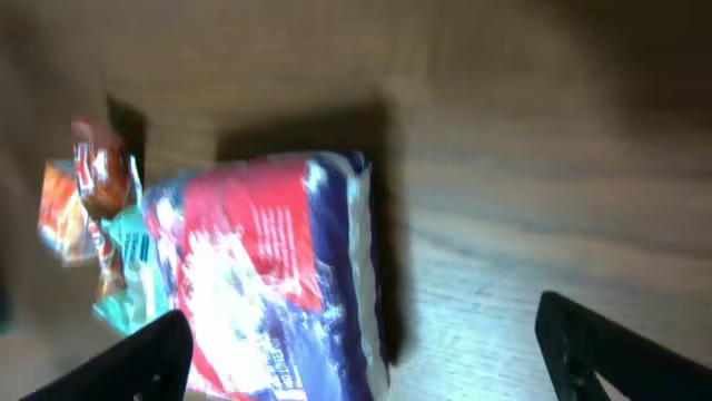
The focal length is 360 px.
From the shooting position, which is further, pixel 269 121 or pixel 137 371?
pixel 269 121

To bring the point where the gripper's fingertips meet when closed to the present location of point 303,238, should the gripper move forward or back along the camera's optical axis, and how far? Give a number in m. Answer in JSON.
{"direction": "forward", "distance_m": 0.059}

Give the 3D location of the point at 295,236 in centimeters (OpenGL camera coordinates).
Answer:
(-2.4, -1.6, -15.4)

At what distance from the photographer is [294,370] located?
0.173 meters

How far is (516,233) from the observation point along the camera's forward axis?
16.4 centimetres

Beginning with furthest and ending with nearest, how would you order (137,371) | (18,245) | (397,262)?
1. (18,245)
2. (397,262)
3. (137,371)

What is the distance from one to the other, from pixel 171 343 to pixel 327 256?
3.11 inches

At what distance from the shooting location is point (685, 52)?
12.7cm

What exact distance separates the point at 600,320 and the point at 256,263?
0.430 feet

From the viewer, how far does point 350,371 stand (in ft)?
0.542

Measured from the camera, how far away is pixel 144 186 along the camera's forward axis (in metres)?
0.279

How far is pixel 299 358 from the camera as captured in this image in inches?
6.68

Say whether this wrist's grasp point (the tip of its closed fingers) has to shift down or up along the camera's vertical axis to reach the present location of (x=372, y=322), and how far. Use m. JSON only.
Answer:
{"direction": "down", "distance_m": 0.025}

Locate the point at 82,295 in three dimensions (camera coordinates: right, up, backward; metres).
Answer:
(-0.275, -0.098, -0.364)

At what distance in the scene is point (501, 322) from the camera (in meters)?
0.176

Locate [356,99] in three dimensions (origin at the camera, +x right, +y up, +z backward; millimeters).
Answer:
(2, 51, -185)

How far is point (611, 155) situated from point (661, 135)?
1.7 centimetres

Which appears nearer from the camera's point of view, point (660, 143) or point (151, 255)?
point (660, 143)

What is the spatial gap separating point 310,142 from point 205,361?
0.131m

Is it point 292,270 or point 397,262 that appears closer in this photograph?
point 292,270

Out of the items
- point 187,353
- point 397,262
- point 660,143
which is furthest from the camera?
point 397,262

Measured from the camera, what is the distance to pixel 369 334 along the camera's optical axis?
174 millimetres

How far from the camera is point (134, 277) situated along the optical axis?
0.238 m

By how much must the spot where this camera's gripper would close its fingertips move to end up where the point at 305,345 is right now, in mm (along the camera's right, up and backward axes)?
(-22, -33, -72)

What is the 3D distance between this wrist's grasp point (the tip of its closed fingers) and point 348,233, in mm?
67

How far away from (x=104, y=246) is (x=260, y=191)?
18.7cm

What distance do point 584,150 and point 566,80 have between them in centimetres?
2.9
